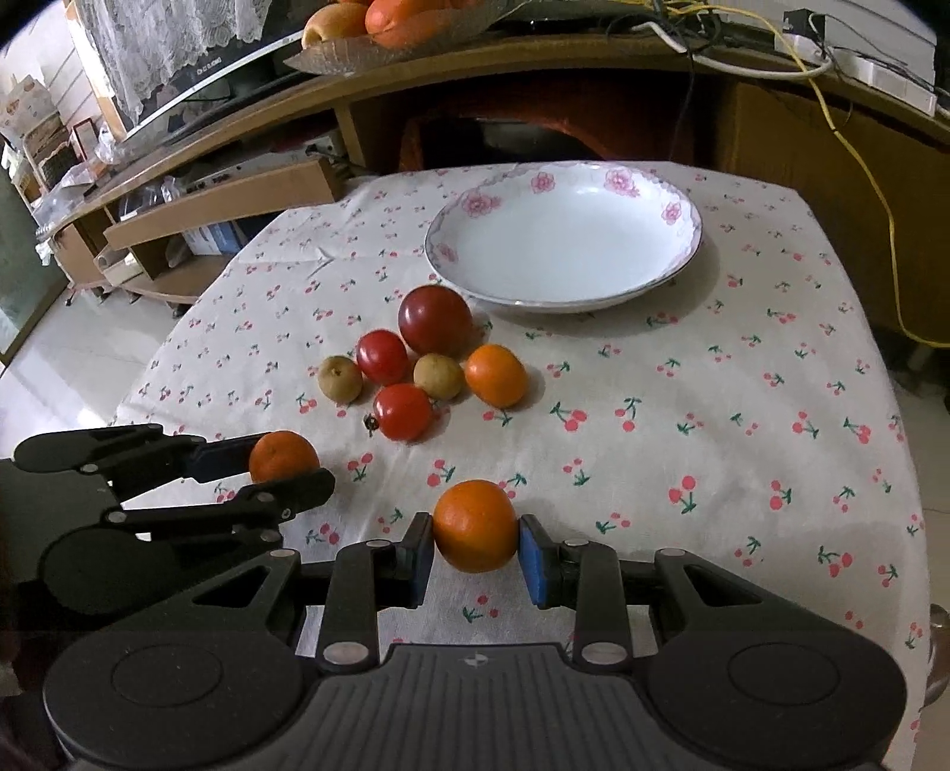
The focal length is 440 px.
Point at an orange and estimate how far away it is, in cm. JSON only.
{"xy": [473, 518], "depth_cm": 13.3}
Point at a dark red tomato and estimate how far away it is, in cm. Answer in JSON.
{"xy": [380, 351], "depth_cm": 24.1}
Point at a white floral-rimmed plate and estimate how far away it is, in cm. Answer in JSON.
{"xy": [575, 236], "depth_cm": 29.1}
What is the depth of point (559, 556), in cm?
10.2
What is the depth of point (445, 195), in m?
0.39
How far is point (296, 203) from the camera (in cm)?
44.9
